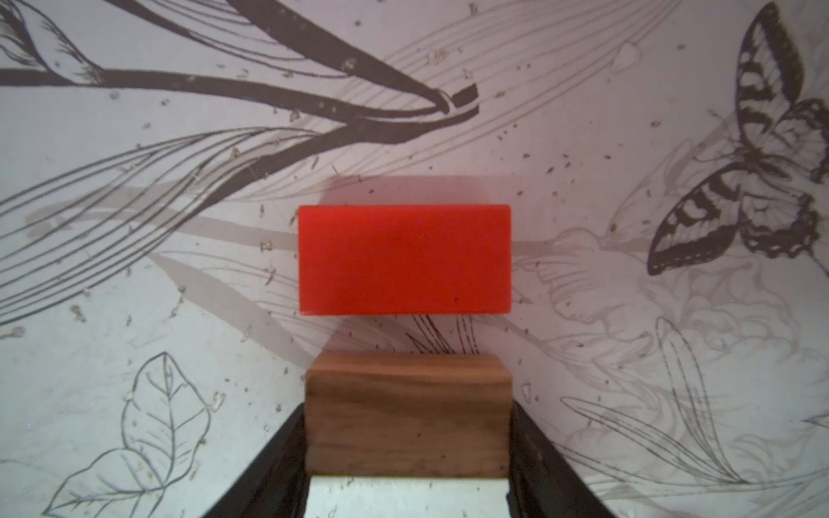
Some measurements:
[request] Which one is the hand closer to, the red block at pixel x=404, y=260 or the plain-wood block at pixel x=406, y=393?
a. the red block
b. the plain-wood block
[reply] b
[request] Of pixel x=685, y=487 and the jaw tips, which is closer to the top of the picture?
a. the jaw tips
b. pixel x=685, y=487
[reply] a
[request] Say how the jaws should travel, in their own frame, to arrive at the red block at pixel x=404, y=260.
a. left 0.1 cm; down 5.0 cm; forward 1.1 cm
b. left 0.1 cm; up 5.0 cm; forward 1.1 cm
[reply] b
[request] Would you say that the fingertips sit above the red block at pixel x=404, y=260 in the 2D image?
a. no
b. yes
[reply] a
